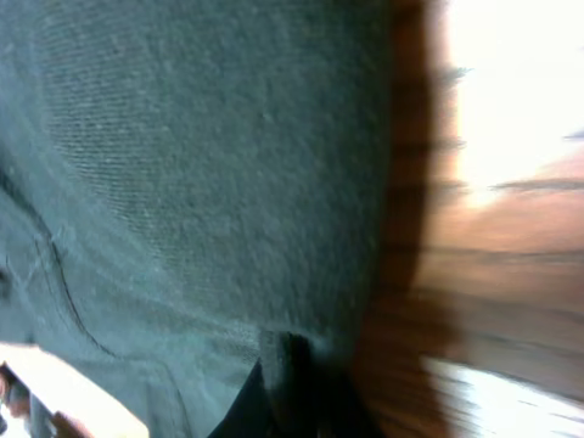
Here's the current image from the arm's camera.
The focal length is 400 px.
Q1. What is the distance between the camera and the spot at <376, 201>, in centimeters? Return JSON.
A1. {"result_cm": 7.8}

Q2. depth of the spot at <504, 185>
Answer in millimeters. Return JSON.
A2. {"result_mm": 61}

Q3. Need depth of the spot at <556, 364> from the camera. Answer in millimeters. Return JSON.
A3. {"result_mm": 68}

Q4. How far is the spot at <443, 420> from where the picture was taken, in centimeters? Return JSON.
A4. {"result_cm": 9.2}

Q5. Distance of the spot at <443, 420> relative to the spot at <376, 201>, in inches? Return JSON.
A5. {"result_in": 2.2}

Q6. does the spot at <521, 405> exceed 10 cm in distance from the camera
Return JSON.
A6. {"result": false}

